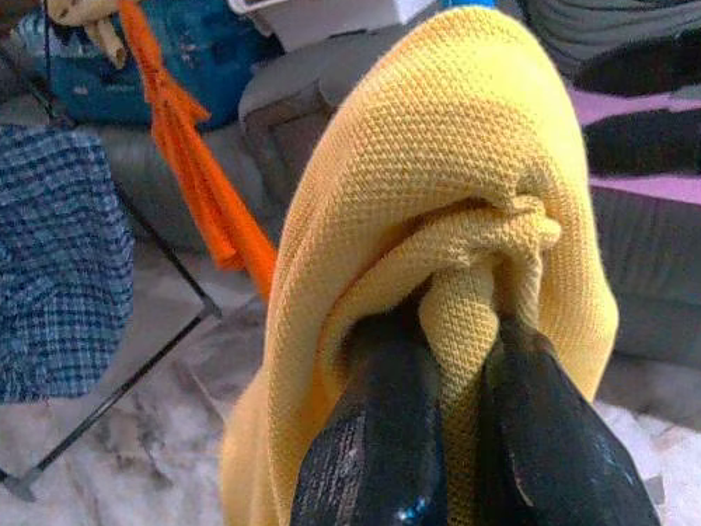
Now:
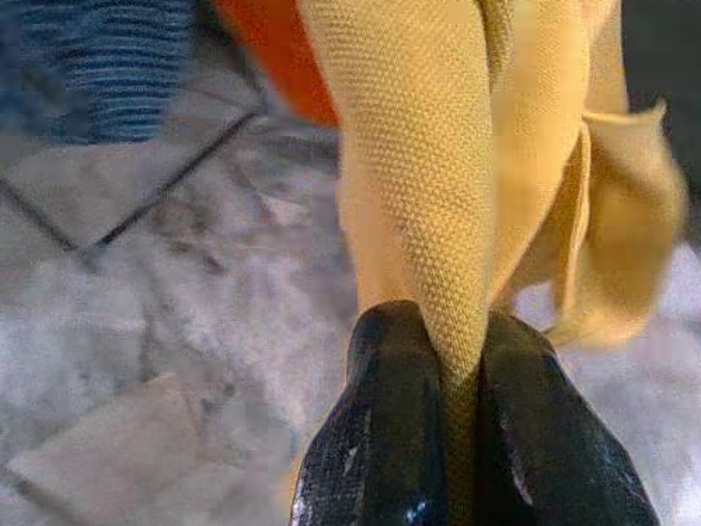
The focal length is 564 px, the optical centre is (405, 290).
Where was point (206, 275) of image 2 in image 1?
[151, 491]
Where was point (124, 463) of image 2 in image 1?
out of view
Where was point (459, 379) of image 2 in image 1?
moved
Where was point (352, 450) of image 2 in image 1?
on the gripper
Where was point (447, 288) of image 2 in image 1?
moved
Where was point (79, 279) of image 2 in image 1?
[10, 511]
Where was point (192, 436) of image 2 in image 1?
out of view
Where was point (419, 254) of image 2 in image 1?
moved
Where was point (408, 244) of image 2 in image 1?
moved
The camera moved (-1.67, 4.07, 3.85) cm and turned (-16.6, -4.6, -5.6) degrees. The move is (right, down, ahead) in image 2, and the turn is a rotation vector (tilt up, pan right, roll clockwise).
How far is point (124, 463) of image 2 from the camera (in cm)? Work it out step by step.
In image 1: out of view, so can't triangulate
Depth ≈ 83.5 cm
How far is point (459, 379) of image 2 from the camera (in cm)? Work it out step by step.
In image 1: it moved, so can't triangulate
Depth ≈ 7.2 cm
